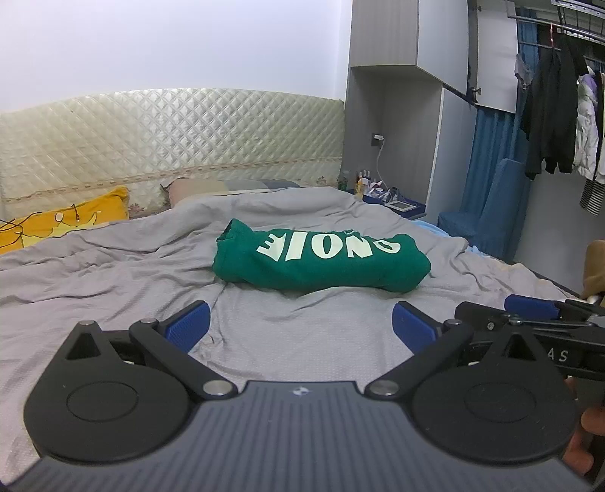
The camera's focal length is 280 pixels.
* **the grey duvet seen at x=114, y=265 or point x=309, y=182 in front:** the grey duvet seen at x=114, y=265
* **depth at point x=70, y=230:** 0.664 m
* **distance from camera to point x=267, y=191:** 1.067 m
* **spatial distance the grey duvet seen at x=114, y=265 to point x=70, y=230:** 0.218 m
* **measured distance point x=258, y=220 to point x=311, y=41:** 1.169 m
